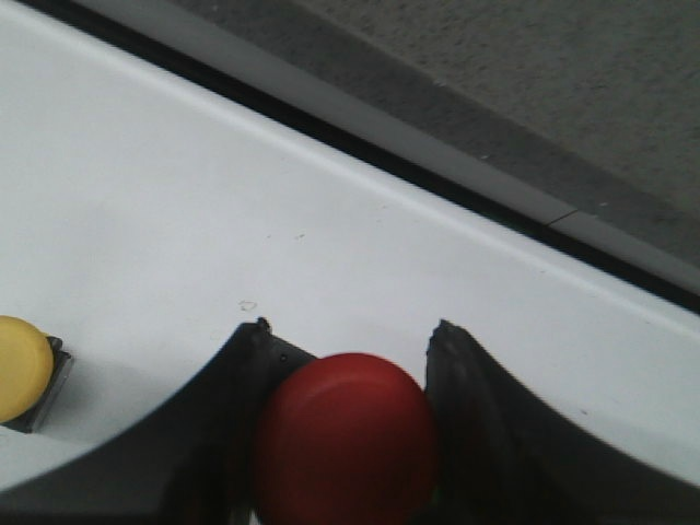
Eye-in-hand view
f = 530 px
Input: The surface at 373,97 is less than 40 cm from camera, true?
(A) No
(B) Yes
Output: B
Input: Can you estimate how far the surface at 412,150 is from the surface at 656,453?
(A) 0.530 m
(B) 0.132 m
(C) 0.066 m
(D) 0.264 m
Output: D
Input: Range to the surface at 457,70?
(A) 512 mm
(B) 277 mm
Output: B
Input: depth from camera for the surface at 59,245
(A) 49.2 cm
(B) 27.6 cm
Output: B
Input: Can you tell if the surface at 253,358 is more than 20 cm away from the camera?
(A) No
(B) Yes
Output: A
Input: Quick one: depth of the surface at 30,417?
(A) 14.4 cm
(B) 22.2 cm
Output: B
